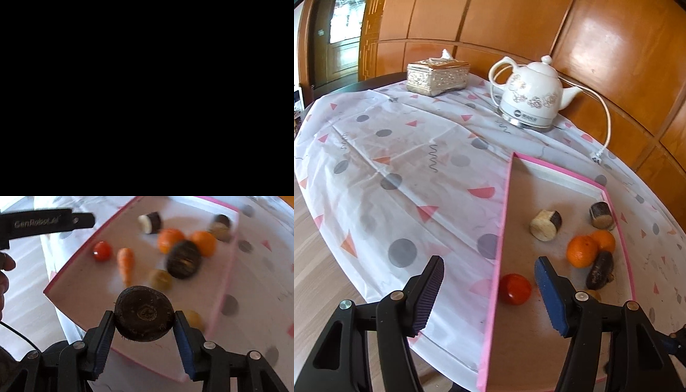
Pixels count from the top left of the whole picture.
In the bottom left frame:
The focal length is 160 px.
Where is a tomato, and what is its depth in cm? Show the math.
Pixel: (102, 250)
Endpoints: (100, 241), (104, 261)
Size in the image = √((104 − 100)² + (261 − 241)²) = 20 px
True size ≈ 2.8 cm
Distance from the camera = focal length × true size ÷ size in the image = 160 × 2.8 ÷ 20 = 22.4 cm
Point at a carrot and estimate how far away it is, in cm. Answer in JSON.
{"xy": [126, 262], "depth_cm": 19.8}
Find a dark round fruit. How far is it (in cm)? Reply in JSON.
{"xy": [144, 313], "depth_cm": 10.3}
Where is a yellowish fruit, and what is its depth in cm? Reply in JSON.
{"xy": [195, 318], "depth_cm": 15.1}
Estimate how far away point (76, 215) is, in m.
0.14
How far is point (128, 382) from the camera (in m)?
0.14
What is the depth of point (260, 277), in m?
0.20
